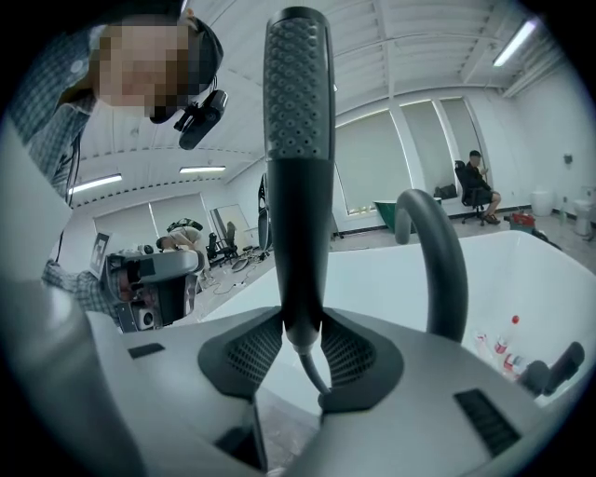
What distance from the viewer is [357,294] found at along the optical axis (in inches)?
21.23

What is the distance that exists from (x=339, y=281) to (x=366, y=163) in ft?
11.559

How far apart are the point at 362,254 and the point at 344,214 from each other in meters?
3.063

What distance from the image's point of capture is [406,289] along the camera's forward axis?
18.15 inches

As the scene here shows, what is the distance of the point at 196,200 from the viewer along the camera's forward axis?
177.81 inches

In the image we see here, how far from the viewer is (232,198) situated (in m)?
5.395

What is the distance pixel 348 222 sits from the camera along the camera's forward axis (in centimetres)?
365.5

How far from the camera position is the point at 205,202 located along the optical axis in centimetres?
461.3

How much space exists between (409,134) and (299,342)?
4.106m

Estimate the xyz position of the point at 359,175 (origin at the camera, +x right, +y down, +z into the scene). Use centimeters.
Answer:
(154.1, -158.5, 328.9)

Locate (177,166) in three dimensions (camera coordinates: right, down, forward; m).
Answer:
(-3.442, -2.002, 2.974)

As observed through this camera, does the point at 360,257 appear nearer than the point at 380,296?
No

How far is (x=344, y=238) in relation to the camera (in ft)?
11.312

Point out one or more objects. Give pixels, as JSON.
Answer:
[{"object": "thin hose", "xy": [311, 367]}]

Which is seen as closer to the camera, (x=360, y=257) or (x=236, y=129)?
(x=360, y=257)

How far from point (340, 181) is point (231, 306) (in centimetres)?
375.1

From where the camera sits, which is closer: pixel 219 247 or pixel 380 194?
pixel 380 194

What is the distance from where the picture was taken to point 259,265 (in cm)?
320.4
